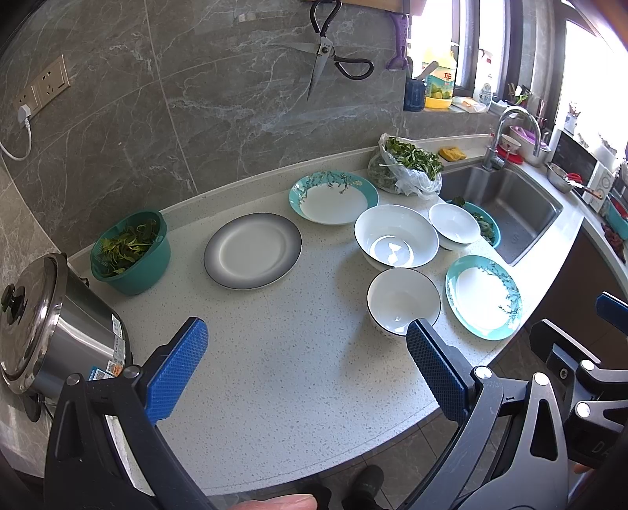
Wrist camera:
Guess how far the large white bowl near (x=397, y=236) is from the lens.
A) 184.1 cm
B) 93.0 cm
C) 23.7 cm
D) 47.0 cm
D
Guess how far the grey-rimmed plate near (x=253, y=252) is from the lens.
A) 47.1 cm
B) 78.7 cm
A
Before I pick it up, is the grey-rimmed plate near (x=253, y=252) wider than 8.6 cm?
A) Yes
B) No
A
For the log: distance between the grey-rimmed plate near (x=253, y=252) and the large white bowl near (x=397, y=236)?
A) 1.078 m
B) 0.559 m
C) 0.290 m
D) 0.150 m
C
